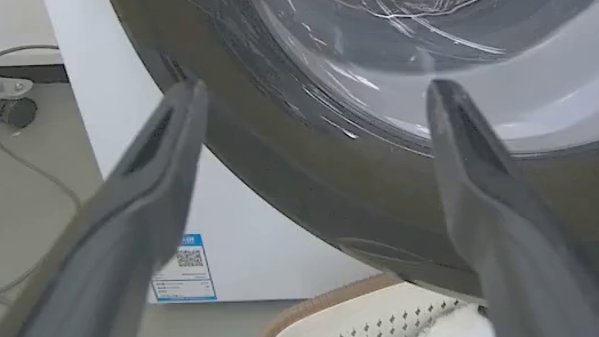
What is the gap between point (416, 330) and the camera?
1.821ft

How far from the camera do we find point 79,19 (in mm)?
427

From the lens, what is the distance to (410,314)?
0.54m

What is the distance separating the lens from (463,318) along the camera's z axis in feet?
1.69

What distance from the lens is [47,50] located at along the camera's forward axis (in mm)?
1069

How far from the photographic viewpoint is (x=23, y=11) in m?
1.02

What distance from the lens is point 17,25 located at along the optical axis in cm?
104.0

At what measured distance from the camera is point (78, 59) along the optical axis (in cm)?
45.2
